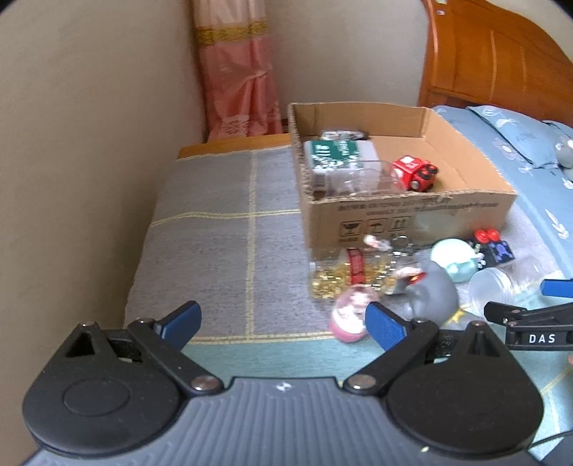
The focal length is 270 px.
i need the depth for the spot at pixel <351, 109>
Roughly is fine. Say it as you would aloud.
thirty-eight centimetres
Using depth, how far is the spot at pixel <351, 109> from the spot at pixel <424, 347>? Roughly is fine. Say it as you would aloud.
forty centimetres
Let me know the depth of the spot at pixel <424, 347>. Roughly is fine. Say it as you would aloud.
seven centimetres
Is the spot at pixel <148, 271> more in the foreground than the spot at pixel <135, 400>? (Y/N)
N
Depth of the spot at pixel <207, 358> from the viewer? Roughly is fine. Say it as you would aloud.
twenty centimetres
Determine whether the spot at pixel <300, 276> is located at a distance greater than 14 centimetres from the camera. (Y/N)
Y
Need depth of the spot at pixel <375, 138> from the camera. Roughly is fine. Say it as you would aloud.
forty-one centimetres
So how far is the spot at pixel <207, 358> from the spot at pixel <148, 271>? Roughly is fine. Say it as you would aloud.
twelve centimetres
